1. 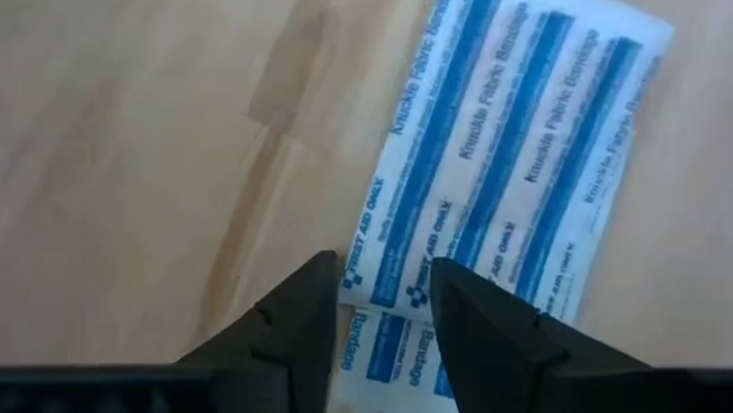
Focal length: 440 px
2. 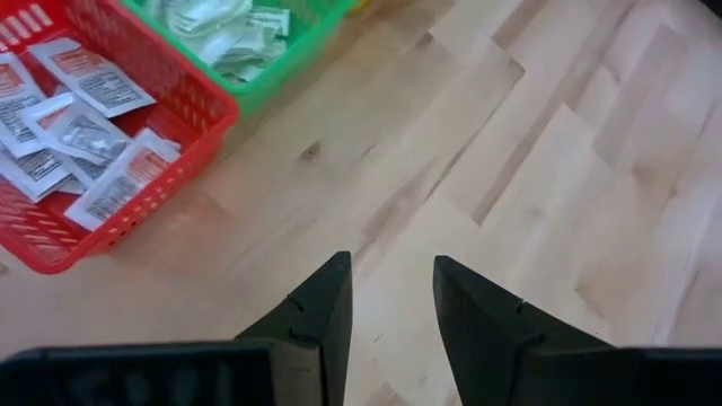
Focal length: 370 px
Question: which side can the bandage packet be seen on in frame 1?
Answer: right

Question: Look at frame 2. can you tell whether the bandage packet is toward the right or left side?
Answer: left

